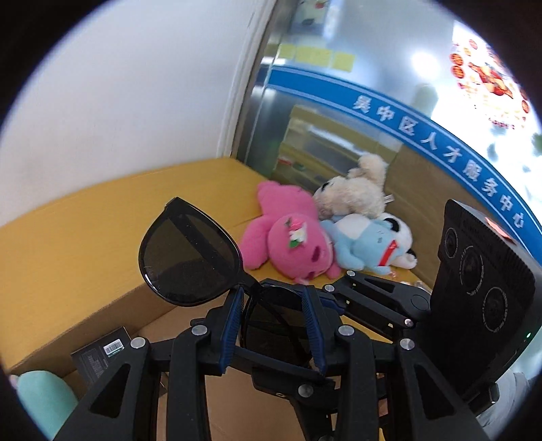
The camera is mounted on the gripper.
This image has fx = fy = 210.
the point at column 349, row 232 or the pink plush @ column 288, row 234 in front: The pink plush @ column 288, row 234.
the blue-and-white plush depth (from camera): 43.1cm.
the point at column 98, row 291/the cream plush farther from lens: The cream plush.
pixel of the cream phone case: Not visible.
